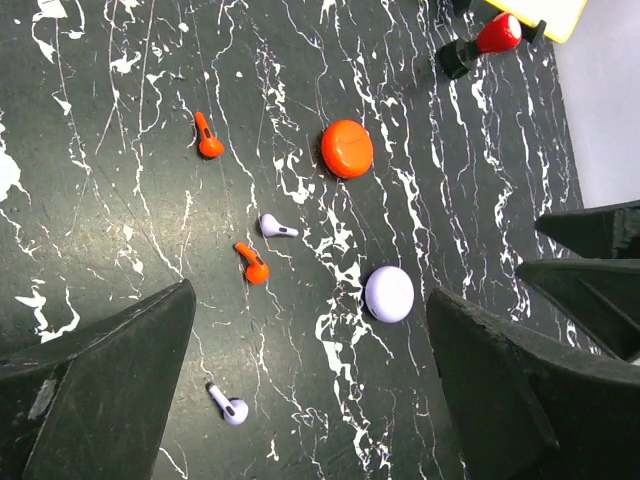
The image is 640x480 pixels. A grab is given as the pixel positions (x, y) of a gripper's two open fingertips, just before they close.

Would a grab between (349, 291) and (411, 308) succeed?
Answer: Yes

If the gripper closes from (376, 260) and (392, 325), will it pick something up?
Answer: Yes

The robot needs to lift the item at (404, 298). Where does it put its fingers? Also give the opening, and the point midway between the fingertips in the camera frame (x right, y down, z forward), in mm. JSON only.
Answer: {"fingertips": [[382, 255], [383, 332]], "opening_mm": 68, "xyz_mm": [62, 46, 351]}

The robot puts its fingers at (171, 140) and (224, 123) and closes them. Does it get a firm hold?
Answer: Yes

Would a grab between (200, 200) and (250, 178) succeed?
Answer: No

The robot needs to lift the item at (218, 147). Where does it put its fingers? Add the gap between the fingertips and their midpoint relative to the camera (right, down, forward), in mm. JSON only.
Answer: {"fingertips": [[179, 148], [222, 128]], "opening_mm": 36, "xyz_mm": [-78, -73, 274]}

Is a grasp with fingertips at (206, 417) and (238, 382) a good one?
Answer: Yes

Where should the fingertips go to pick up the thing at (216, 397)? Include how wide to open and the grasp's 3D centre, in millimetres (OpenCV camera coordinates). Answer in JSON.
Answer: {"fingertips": [[207, 432], [238, 379]], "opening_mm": 38, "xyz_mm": [-60, 109, 263]}

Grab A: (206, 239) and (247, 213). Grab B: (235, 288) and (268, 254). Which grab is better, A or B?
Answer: B

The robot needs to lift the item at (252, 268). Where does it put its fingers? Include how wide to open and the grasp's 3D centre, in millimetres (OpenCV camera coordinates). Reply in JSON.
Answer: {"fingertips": [[228, 277], [268, 250]], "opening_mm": 37, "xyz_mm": [-46, 15, 284]}

